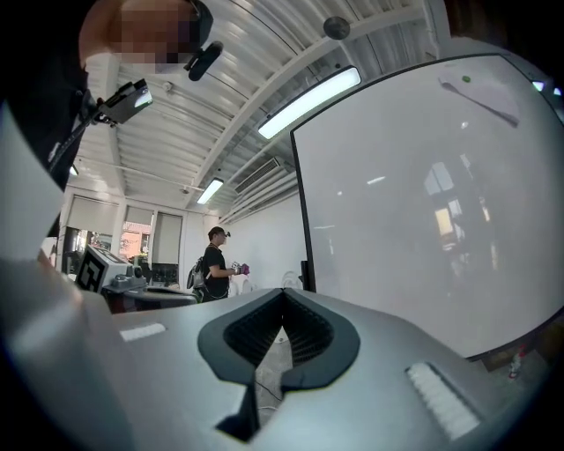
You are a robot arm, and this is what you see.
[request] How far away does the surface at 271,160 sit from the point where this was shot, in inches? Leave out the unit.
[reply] 78.3
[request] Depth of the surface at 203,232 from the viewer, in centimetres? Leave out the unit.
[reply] 373.2
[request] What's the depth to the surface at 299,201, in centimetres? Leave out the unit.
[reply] 255.6
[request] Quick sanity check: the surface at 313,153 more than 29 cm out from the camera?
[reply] Yes.
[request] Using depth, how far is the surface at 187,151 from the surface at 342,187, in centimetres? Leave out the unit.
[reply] 243.3
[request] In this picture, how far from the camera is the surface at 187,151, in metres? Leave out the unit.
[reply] 1.715
